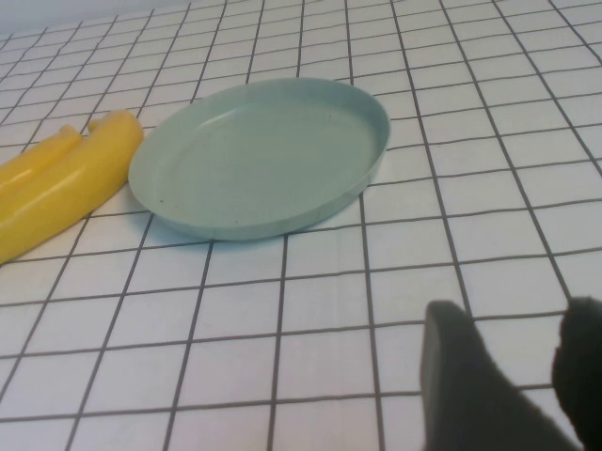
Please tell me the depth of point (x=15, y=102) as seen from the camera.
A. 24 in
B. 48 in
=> A.
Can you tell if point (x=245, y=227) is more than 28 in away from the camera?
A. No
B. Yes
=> A.
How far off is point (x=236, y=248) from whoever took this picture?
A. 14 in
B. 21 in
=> A.
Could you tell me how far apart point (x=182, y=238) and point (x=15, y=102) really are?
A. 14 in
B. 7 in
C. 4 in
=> A.
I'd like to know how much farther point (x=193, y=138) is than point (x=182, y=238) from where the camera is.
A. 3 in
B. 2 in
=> A.
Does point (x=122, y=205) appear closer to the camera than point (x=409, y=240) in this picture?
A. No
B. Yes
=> A.
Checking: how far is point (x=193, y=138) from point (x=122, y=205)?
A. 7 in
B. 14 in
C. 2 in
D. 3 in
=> D.
